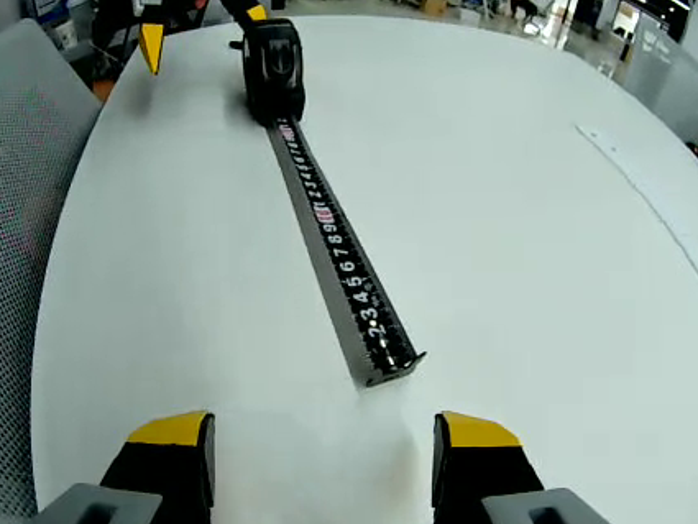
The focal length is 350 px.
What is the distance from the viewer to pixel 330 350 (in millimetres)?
167

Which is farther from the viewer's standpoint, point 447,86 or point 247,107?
point 447,86

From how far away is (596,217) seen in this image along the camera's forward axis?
25.6 centimetres

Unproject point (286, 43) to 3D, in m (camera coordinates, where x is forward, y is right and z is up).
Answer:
(0.240, -0.049, 0.178)

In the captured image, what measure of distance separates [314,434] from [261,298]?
0.248 ft

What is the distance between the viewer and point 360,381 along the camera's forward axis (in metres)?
0.16

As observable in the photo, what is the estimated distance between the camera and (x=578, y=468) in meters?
0.14

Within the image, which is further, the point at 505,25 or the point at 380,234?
the point at 505,25

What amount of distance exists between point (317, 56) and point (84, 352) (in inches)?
16.03

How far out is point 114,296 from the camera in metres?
0.17

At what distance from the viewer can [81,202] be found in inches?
8.05

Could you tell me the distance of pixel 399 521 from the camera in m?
0.12

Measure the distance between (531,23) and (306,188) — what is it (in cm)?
574.2

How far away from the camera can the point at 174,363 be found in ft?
0.49

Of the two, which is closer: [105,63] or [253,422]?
[253,422]

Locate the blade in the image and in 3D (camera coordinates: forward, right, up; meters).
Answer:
[329,237], at (0.194, -0.011, 0.014)

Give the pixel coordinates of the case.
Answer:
(273, 66)

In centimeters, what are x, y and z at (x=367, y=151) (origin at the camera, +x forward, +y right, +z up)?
(26.3, 1.5, 8.6)

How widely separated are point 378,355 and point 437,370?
37mm
